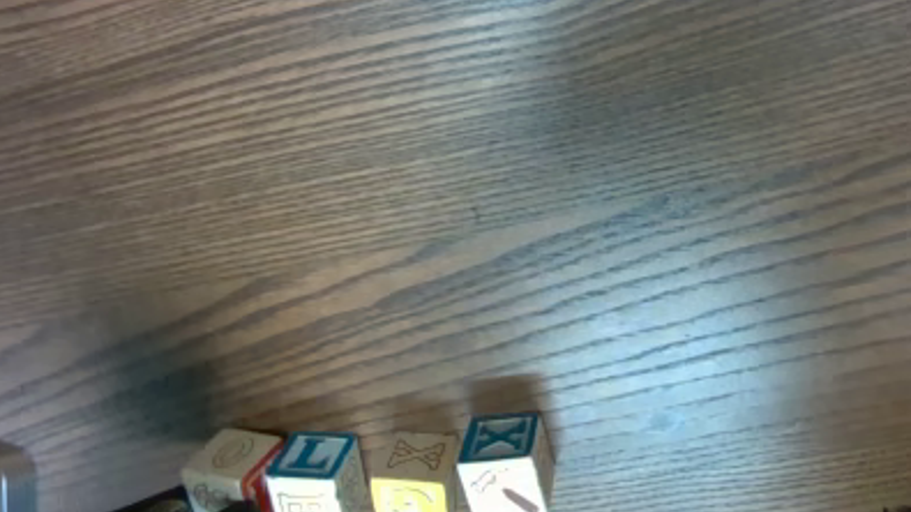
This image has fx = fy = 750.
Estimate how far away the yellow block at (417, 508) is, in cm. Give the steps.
Physical span ≈ 2.8 cm
Endpoints: (377, 508), (446, 508)
Span in pixels = 446 − 377 = 69 px
Distance = focal length × physical span ÷ span in pixels = 750 × 2.8 ÷ 69 = 30.4 cm
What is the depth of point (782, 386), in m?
0.283
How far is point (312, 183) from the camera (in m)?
0.272
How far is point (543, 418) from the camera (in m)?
0.305
